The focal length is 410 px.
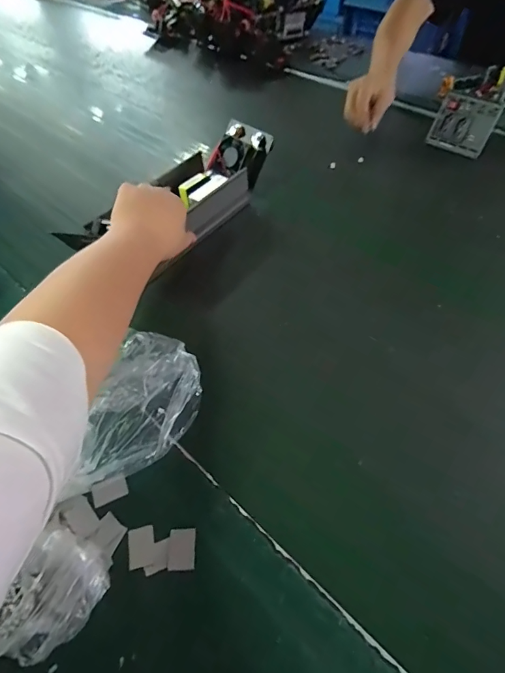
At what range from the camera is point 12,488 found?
0.745 feet

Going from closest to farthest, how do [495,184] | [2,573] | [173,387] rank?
1. [2,573]
2. [173,387]
3. [495,184]

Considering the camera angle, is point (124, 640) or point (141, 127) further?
point (141, 127)

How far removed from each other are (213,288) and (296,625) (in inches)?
15.76

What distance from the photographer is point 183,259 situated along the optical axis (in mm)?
603

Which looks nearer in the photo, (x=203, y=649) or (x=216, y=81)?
(x=203, y=649)

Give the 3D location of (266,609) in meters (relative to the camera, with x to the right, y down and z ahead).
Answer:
(0.011, 0.219, 0.332)

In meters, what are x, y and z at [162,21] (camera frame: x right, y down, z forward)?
(-0.261, -0.912, 1.200)

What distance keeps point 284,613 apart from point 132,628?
0.396 feet

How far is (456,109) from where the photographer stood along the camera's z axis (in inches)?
29.26

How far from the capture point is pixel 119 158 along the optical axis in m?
0.84

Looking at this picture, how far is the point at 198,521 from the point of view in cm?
37.4

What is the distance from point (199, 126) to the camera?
933mm

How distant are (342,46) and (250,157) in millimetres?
695

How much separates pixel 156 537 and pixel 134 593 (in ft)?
0.15

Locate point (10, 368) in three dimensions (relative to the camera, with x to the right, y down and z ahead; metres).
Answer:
(-0.152, 0.020, 0.260)

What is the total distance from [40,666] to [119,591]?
7.1cm

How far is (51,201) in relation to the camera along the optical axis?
33.13 inches

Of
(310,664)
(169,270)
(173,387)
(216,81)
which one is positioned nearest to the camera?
(310,664)

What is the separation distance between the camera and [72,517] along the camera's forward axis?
14.89 inches

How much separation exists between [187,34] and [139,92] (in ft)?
1.14

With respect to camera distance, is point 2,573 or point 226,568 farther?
point 226,568

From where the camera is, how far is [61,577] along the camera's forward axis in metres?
0.33
